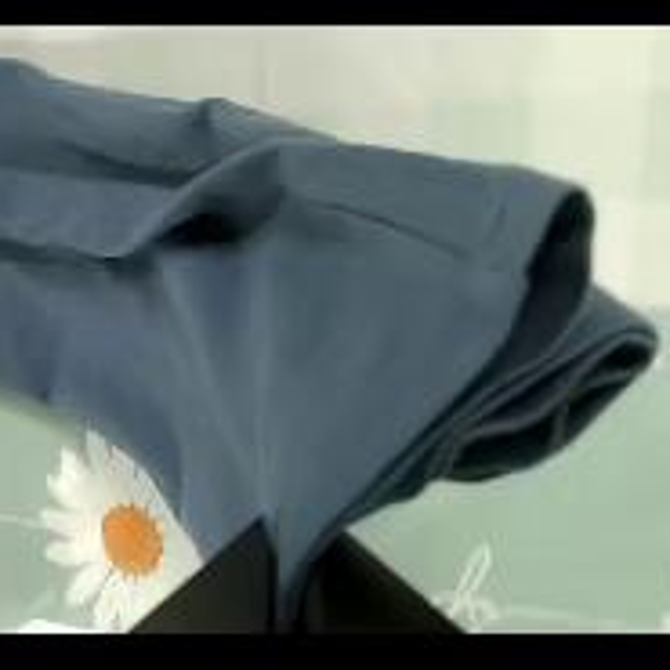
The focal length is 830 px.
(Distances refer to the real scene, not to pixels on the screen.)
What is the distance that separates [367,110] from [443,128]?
0.110 ft

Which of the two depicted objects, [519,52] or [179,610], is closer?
[179,610]

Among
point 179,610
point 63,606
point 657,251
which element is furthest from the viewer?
point 63,606

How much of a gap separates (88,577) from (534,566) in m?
0.239

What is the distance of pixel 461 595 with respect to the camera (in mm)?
375

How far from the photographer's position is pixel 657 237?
320mm

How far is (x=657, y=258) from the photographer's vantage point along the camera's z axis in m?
0.321

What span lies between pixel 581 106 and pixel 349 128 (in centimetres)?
9.3

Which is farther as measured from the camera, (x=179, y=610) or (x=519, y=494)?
(x=519, y=494)

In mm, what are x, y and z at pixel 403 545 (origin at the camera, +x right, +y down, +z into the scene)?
(32, 97, 381)

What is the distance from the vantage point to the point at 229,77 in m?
0.368

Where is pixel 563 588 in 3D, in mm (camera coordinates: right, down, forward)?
(97, 109, 357)

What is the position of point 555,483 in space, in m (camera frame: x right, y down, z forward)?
(0.092, 0.062, 0.350)

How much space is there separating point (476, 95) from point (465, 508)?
6.83 inches

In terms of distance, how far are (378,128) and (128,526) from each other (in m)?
0.239

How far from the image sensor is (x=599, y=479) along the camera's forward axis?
0.344m

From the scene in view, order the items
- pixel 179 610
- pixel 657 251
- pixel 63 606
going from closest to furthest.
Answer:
pixel 179 610, pixel 657 251, pixel 63 606

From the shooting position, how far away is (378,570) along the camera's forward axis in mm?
156

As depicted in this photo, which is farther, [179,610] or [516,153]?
[516,153]

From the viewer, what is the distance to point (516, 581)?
14.35 inches

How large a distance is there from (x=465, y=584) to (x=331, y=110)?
0.217 m

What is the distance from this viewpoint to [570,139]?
324mm

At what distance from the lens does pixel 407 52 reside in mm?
342
